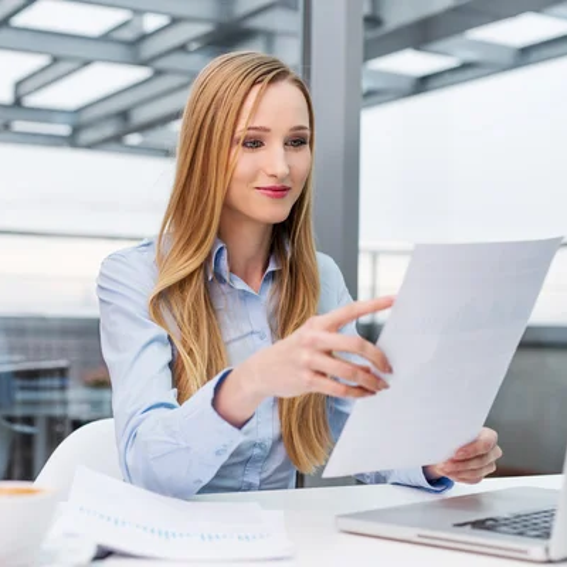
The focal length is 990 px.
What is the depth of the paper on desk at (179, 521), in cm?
98.1
